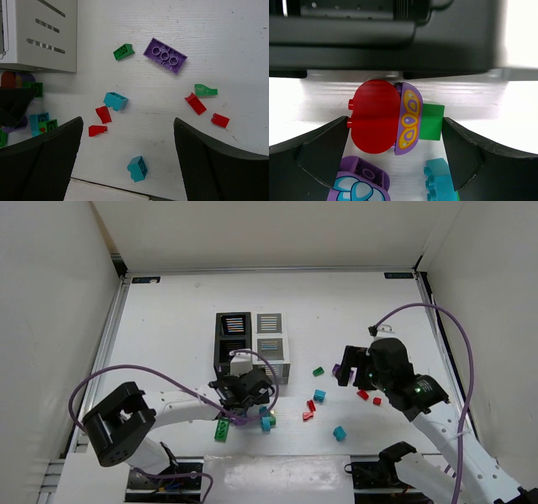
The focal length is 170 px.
[request] Find the left/right offset of the red rounded lego near (376, 117) relative to the tips of the gripper.
[reply] 1.4 cm left.
